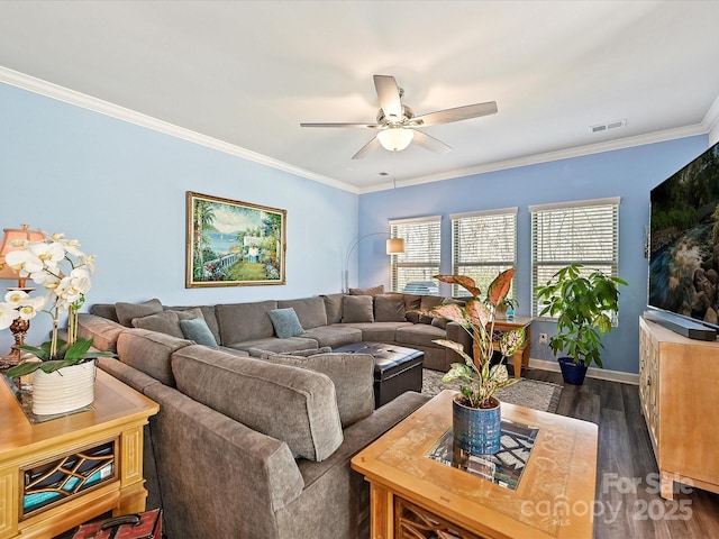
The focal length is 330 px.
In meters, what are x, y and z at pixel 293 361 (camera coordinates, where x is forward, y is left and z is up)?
(1.46, 0.29, -0.41)

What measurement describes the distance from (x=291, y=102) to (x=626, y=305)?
13.8 feet

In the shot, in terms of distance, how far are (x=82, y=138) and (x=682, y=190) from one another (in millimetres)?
4854

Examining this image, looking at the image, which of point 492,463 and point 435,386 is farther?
point 435,386

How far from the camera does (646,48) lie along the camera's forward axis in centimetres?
222

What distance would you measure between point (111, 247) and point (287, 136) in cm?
208

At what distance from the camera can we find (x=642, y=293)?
145 inches

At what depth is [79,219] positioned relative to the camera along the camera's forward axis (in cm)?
289

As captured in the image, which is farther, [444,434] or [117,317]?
[117,317]

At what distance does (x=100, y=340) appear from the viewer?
211cm

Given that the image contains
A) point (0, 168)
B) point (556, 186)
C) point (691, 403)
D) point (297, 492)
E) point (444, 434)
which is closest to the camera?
point (297, 492)

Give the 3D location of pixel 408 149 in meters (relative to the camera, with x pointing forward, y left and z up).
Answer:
(4.17, -0.62, 1.51)

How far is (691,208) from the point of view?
2.27m

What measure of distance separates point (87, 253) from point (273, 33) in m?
2.49

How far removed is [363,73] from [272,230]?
8.54 feet

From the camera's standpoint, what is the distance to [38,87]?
2648 millimetres

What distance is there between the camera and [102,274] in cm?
304

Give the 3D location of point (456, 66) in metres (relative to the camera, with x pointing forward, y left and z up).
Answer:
(2.39, -0.70, 1.47)

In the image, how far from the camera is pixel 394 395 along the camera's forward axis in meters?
2.92

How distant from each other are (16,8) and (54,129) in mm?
1079

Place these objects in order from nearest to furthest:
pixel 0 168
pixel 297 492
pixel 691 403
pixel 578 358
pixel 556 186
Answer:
pixel 297 492, pixel 691 403, pixel 0 168, pixel 578 358, pixel 556 186

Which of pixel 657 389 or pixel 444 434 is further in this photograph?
pixel 657 389

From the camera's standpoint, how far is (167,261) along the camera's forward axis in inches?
138
